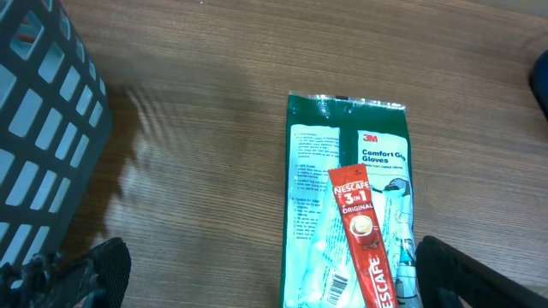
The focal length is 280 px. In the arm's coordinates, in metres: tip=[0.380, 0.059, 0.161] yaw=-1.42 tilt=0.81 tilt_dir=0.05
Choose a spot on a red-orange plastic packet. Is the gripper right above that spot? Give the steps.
Red-orange plastic packet: pixel (348, 176)
Going straight down, the gripper lands at: (254, 255)
Offset right in the image ≈ 0.077 m
Offset up in the image ≈ 0.063 m
Image right, in the arm's axes = (cos(yaw), sin(yaw)) = (cos(-1.42), sin(-1.42)) = (0.150, -0.989)
Image up, in the arm's axes = (-sin(yaw), cos(yaw)) = (0.989, 0.150)
Move = offset right × image right + offset up × image up = 0.077 × (0.150, -0.989) + 0.063 × (0.989, 0.150) = (0.074, -0.067) m
Target = tip + move = (0.380, 0.059) + (0.074, -0.067) = (0.454, -0.008) m
Distance to move = √(0.074² + (-0.067)²) = 0.100 m
Lined up (within 0.02 m)? 0.100 ≥ 0.02, so no
